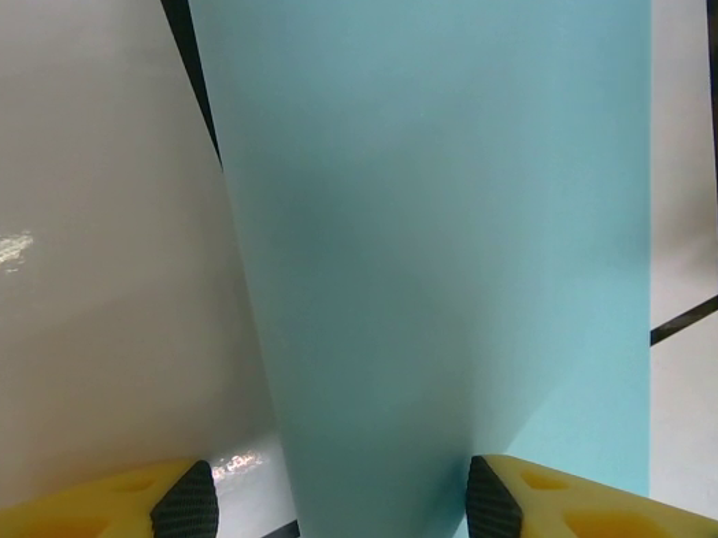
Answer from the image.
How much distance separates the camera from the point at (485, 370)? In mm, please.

About 106 mm.

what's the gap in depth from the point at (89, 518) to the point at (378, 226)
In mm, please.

About 23 mm.

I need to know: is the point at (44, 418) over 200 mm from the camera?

No.

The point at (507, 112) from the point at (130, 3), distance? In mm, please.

About 63 mm.

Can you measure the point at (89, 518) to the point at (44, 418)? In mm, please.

About 19 mm.

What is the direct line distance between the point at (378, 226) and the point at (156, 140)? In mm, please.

About 37 mm.

